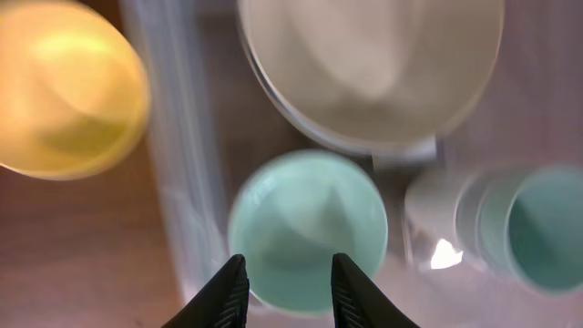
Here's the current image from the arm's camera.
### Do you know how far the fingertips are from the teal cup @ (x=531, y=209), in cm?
Around 17.8 centimeters.

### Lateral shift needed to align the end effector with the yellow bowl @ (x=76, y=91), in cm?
Left by 17.1 centimeters.

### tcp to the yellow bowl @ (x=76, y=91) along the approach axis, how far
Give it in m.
Around 0.163 meters.

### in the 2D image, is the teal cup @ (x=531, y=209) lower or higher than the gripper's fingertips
Higher.

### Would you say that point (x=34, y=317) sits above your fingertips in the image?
No.

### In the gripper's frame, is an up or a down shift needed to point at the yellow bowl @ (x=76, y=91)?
Up.

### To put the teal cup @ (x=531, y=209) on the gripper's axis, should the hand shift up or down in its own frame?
Down.

